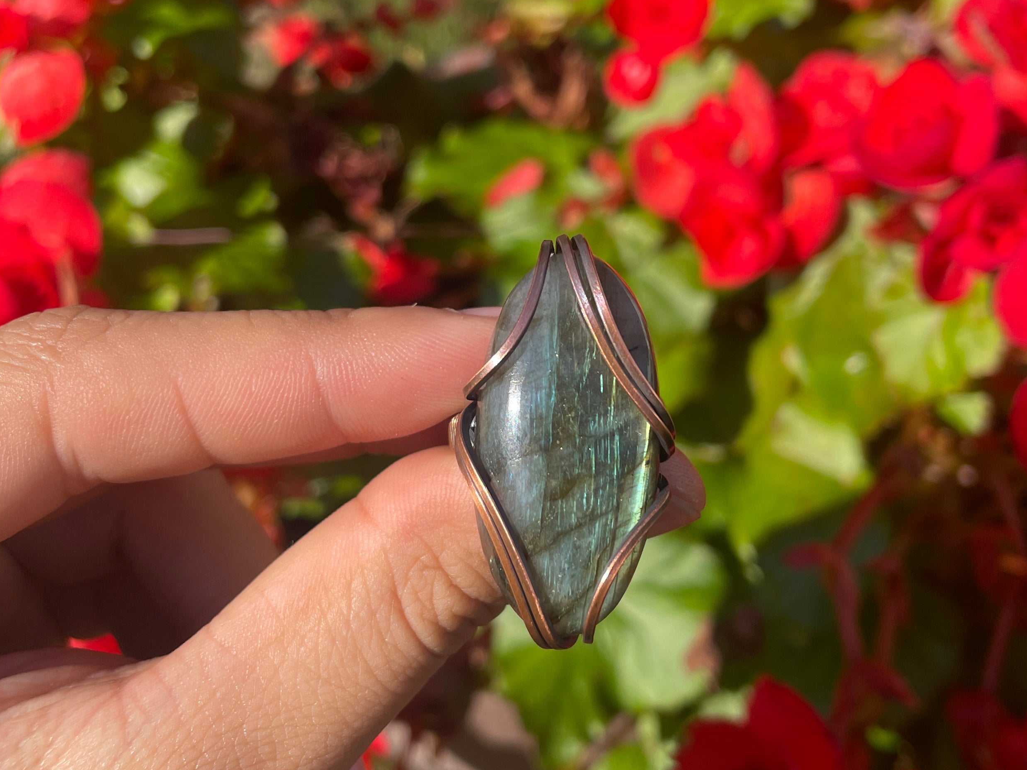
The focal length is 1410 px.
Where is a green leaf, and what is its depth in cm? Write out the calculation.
Location: (843, 377)
Opposite edges: (729, 527), (913, 250)
Apparent span = sqrt((913 - 729)**2 + (527 - 250)**2) = 333 px
Actual span ~ 7.4 cm
Depth = focal length * actual span / apparent span = 1410 * 7.4 / 333 = 31.3 cm
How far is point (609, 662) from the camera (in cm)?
32.4
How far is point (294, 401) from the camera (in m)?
0.248
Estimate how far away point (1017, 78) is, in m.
0.271
